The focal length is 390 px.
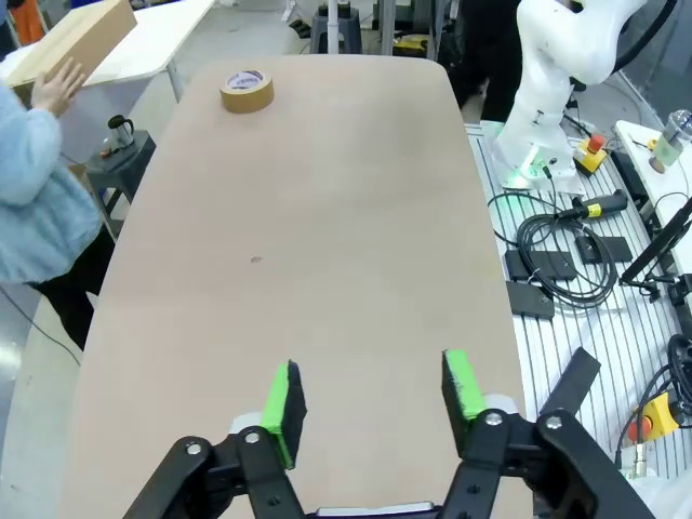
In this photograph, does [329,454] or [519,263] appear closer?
[329,454]

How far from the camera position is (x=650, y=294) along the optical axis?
62.6cm

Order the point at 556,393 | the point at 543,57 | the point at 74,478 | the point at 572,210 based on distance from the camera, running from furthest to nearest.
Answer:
the point at 572,210, the point at 543,57, the point at 556,393, the point at 74,478

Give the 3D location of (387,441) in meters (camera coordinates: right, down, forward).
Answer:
(0.050, 0.203, 0.417)

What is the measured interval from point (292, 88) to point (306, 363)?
58.8 cm

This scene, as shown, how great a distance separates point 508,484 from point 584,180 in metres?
0.79

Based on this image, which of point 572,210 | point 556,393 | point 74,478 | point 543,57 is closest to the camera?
point 74,478

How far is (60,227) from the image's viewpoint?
25.51 inches

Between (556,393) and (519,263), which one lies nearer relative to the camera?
(556,393)

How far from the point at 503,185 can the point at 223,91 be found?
2.082 feet

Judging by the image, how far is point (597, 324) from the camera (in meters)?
0.65

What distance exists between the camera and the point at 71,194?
0.66 metres

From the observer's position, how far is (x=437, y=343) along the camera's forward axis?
480mm

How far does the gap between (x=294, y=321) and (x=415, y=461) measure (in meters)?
0.23

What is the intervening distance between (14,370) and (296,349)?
5.353ft

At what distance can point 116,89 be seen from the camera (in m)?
2.40

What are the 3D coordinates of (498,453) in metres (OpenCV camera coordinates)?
(0.039, 0.048, 0.087)

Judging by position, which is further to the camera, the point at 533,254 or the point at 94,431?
the point at 533,254

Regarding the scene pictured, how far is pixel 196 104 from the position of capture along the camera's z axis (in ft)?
2.45

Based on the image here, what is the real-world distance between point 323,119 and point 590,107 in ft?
9.27

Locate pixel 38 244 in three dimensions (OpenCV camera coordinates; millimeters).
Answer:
(-587, -38, 590)

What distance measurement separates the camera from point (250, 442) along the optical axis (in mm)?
102

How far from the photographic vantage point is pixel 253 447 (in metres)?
0.10
